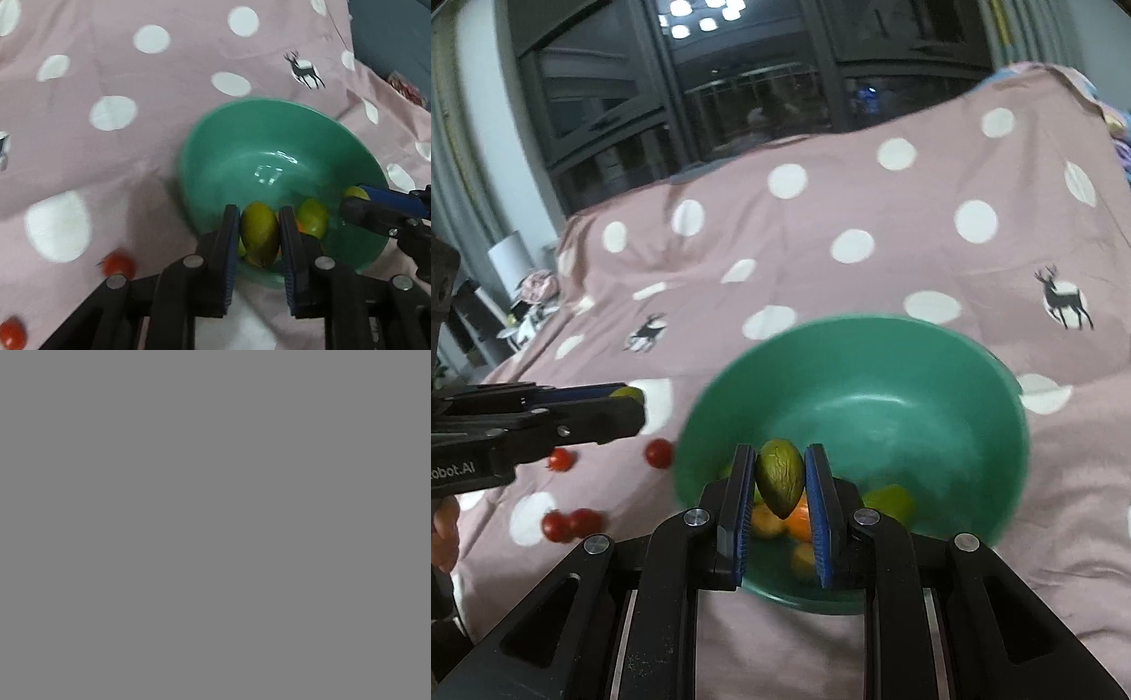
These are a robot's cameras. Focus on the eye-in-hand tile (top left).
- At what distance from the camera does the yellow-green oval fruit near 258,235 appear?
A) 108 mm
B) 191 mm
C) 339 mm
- A
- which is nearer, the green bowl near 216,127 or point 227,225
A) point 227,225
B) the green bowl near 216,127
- A
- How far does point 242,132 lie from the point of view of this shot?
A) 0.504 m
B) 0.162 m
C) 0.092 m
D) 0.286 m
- D
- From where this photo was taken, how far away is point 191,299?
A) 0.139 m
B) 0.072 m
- B
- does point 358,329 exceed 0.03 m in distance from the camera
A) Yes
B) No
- A
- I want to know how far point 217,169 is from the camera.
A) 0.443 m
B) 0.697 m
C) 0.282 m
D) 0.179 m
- C
